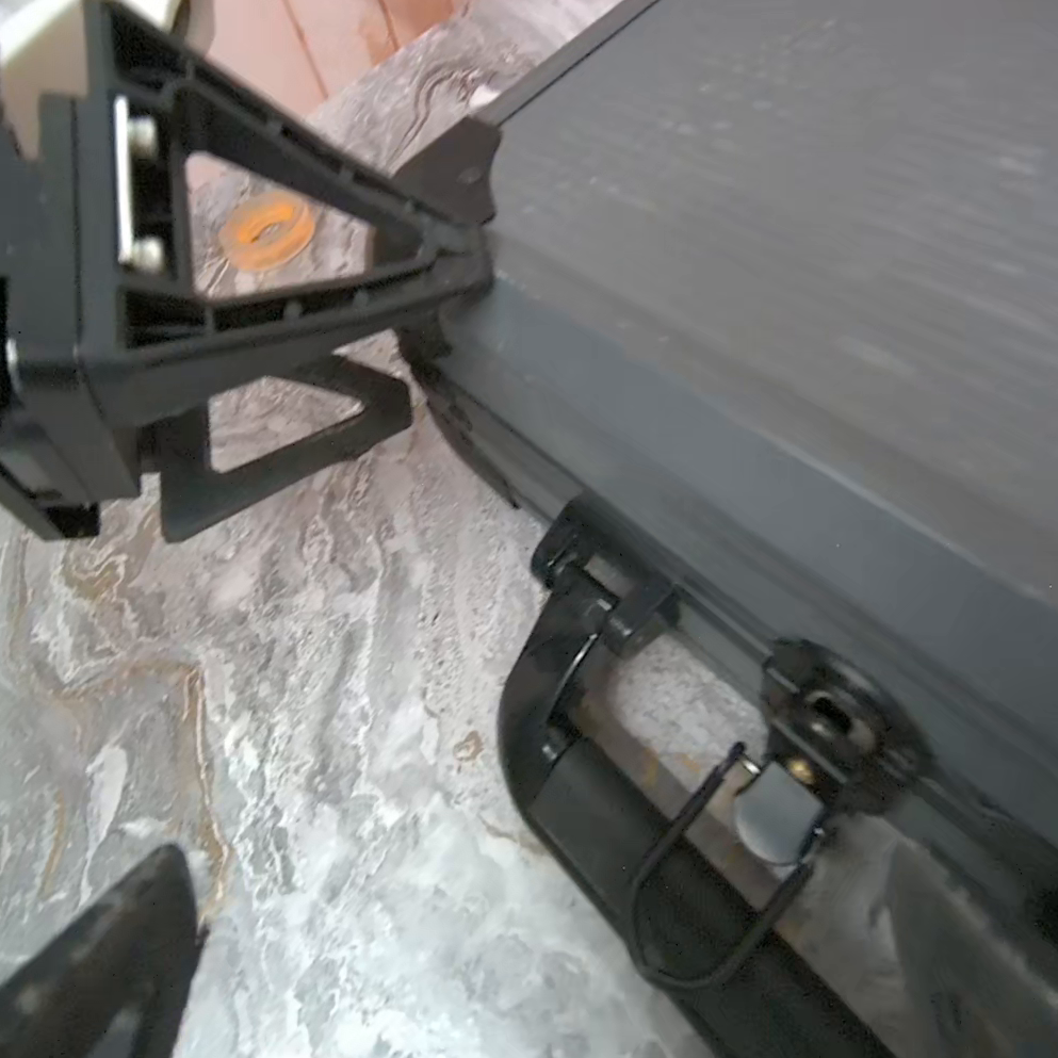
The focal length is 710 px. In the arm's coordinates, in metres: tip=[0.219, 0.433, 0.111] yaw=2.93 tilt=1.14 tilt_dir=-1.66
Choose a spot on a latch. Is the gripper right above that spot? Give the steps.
Latch: at (830, 722)
Spot straight below the gripper: (639, 960)
Error right in the image: about 0.044 m
Error up in the image: about 0.031 m
Image right, in the arm's axes = (cos(yaw), sin(yaw)) = (cos(2.93), sin(2.93)) = (-0.978, 0.210)
Image up, in the arm's axes = (-sin(yaw), cos(yaw)) = (-0.210, -0.978)
Move = error right * image right + error up * image up = 0.044 * (-0.978, 0.210) + 0.031 * (-0.210, -0.978) = (-0.050, -0.021) m
Target = tip + move = (0.219, 0.433) + (-0.050, -0.021) = (0.169, 0.412) m
Length of the move = sqrt((-0.050)^2 + (-0.021)^2) = 0.054 m
Lined up (within 0.02 m)? 0.054 >= 0.02, so no
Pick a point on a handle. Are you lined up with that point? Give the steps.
Handle: at (676, 901)
Spot straight below the gripper: (639, 960)
Error right in the image: about 0.009 m
Error up in the image: about 0.010 m
Image right, in the arm's axes = (cos(yaw), sin(yaw)) = (cos(2.93), sin(2.93)) = (-0.978, 0.210)
Image up, in the arm's axes = (-sin(yaw), cos(yaw)) = (-0.210, -0.978)
Move = error right * image right + error up * image up = 0.009 * (-0.978, 0.210) + 0.010 * (-0.210, -0.978) = (-0.011, -0.008) m
Target = tip + move = (0.219, 0.433) + (-0.011, -0.008) = (0.208, 0.425) m
Length of the move = sqrt((-0.011)^2 + (-0.008)^2) = 0.014 m
Lined up (within 0.02 m)? 0.014 < 0.02, so yes
